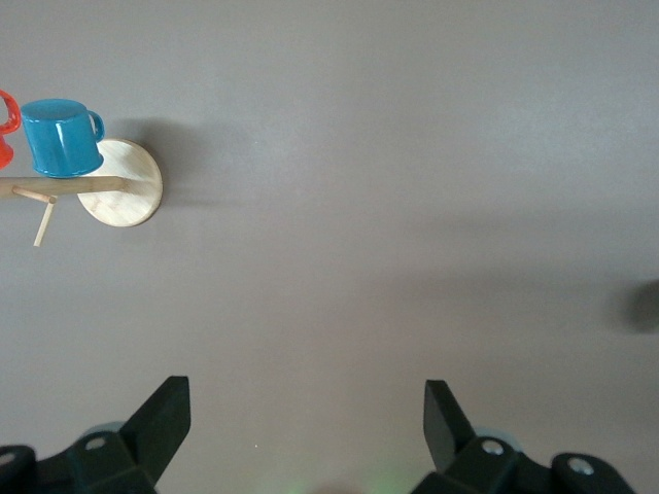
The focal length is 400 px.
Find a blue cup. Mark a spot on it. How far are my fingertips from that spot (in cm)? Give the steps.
Where the fingertips would meet: pixel (307, 402), depth: about 16.4 cm
Blue cup: pixel (63, 131), depth: about 44.3 cm
Forward = object depth - fingertip depth = 44.3 - 16.4 = 27.9 cm
Right of the fingertips: about -29.1 cm
Down from the fingertips: about -19.7 cm
Distance = sqrt(forward^2 + right^2 + down^2) = sqrt(27.9^2 + (-29.1)^2 + (-19.7)^2) = 44.9 cm
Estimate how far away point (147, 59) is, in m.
0.57
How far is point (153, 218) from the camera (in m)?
0.61
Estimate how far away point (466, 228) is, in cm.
59.7
